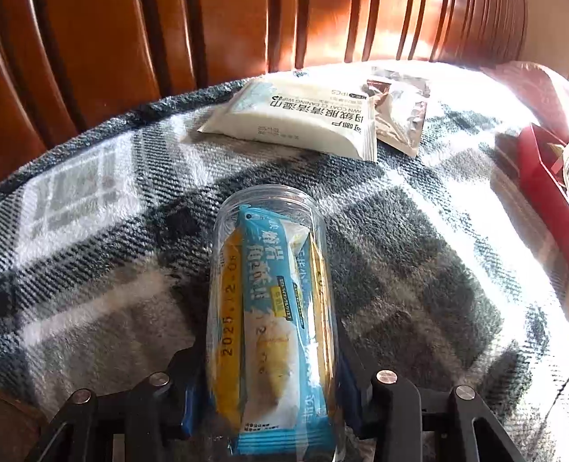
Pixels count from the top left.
- point (278, 449) distance from viewpoint (centimetres): 6
- lens-to-point (223, 428) distance (centimetres): 7
- farther item, point (142, 358) vs point (171, 190): point (171, 190)
- point (444, 315) distance from viewpoint (centimetres): 16
- point (467, 185) z-depth (centimetres): 25
- point-to-point distance point (171, 190)–point (348, 241) (centimetres): 14
- 3D distance between point (467, 185) and point (444, 315) (centimetres): 16
